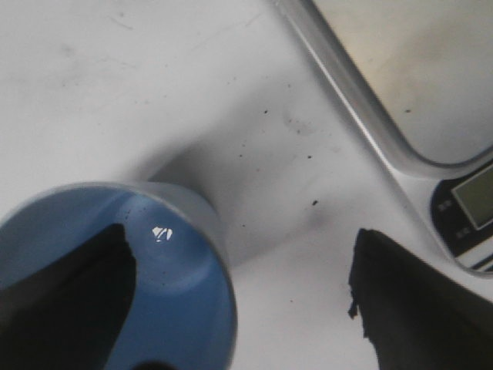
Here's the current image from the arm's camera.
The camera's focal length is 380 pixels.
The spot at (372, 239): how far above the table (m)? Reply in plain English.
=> Its height is 0.082 m.
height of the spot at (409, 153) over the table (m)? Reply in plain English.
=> It's 0.034 m up.
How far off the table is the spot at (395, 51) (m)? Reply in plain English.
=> Its height is 0.036 m.
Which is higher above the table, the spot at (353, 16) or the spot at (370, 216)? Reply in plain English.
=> The spot at (353, 16) is higher.
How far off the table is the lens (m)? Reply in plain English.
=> The camera is at 0.185 m.
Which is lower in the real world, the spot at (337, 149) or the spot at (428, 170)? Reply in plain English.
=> The spot at (337, 149) is lower.
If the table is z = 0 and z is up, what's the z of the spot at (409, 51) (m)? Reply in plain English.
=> Its height is 0.036 m.
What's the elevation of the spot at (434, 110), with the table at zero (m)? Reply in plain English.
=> Its height is 0.036 m.
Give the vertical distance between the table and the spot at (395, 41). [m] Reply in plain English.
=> It's 0.036 m up.
